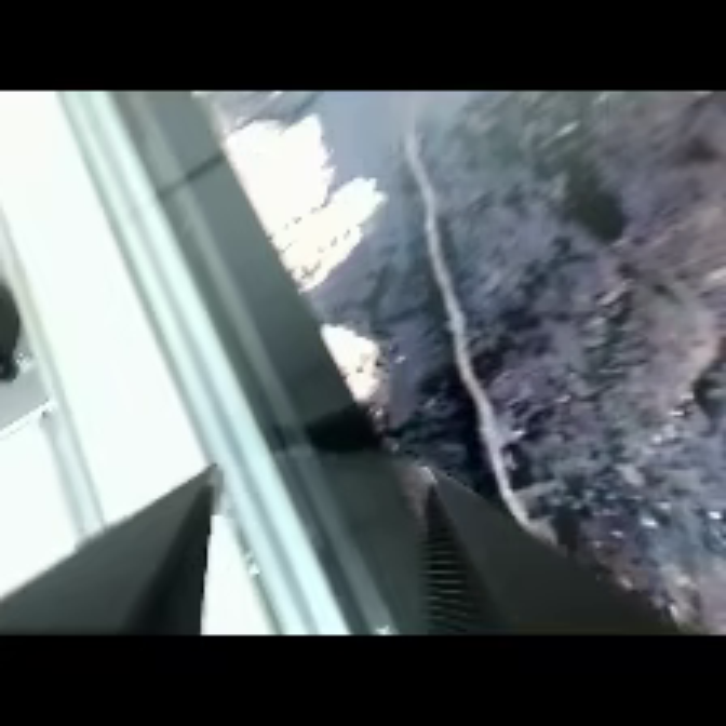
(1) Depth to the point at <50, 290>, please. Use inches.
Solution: 23.2
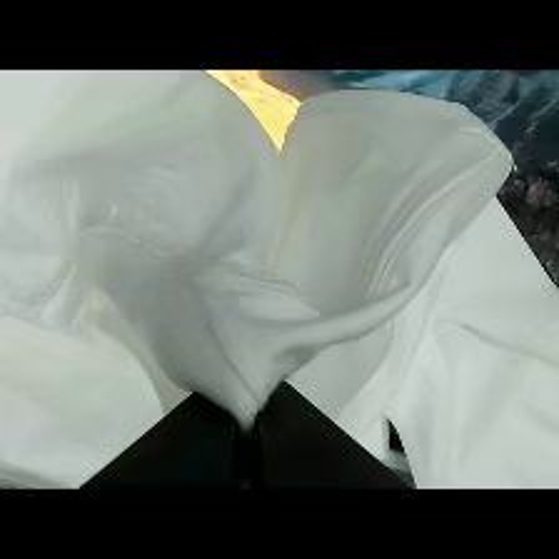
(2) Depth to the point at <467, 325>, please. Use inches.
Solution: 14.7
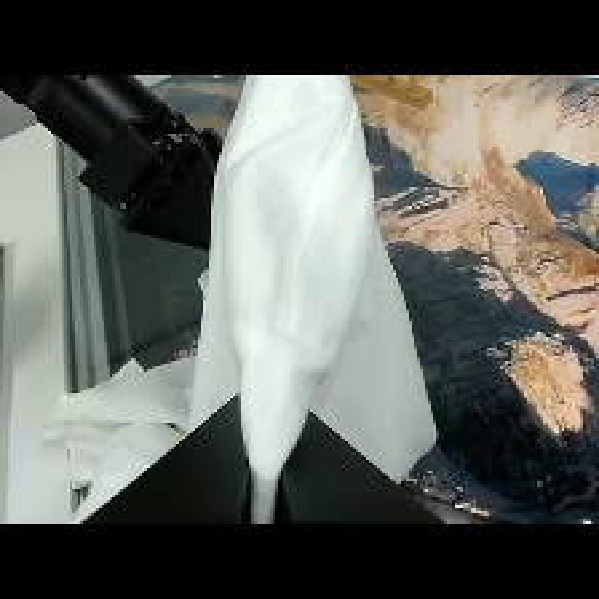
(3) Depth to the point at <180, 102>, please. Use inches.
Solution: 40.1
